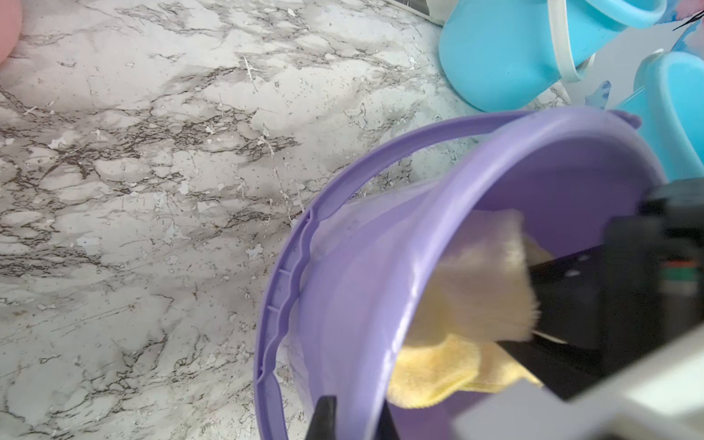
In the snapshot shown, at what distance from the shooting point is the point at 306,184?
31.7 centimetres

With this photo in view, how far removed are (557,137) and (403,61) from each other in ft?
1.290

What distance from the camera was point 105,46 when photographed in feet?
0.956

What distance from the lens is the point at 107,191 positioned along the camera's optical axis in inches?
9.74

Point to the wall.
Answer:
(357,290)

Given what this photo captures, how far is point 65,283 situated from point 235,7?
325 mm

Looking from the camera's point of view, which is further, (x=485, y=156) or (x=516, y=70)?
(x=516, y=70)

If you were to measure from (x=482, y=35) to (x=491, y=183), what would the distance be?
395 mm

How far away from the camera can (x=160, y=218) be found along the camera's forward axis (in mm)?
255

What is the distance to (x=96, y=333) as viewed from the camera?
0.693 feet

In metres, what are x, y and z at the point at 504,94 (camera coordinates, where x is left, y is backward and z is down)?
(-0.211, -0.437, -0.162)

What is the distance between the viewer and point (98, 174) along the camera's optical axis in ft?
0.818

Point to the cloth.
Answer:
(469, 290)

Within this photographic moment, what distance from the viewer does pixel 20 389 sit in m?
0.187

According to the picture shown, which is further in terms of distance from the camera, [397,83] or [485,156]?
[397,83]

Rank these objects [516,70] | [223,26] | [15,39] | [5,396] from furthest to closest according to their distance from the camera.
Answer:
[516,70] > [223,26] > [15,39] > [5,396]

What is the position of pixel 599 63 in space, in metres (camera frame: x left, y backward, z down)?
(-0.465, -0.597, -0.275)

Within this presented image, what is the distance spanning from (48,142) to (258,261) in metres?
0.191

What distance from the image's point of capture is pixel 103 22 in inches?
11.79
